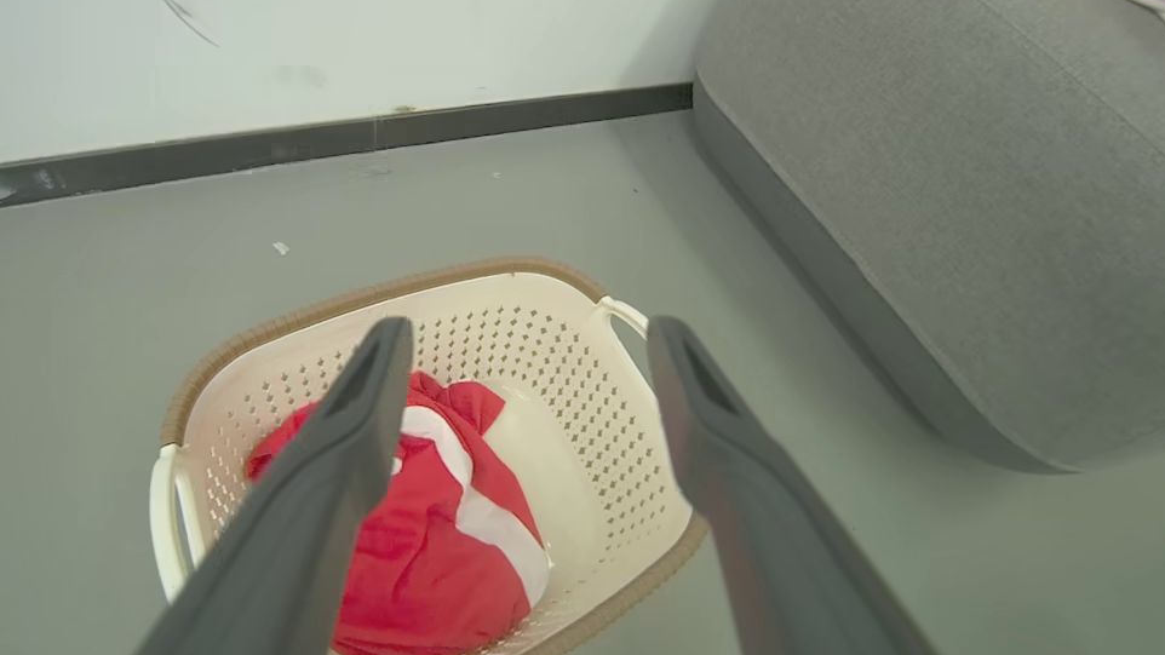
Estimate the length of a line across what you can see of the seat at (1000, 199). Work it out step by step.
Real size ≈ 36.3 cm
Edge pixels: (861, 350), (1163, 23)
Size in pixels = √((1163 − 861)² + (350 − 23)²) = 445 px
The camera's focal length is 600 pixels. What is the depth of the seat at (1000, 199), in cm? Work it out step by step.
Distance = focal length × real size ÷ size in pixels = 600 × 36.3 ÷ 445 = 48.9 cm
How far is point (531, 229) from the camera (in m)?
0.647
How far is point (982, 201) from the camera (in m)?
0.448
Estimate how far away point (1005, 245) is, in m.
0.439
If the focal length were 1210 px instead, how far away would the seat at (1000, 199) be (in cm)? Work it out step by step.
Distance = focal length × real size ÷ size in pixels = 1210 × 36.3 ÷ 445 = 98.7 cm
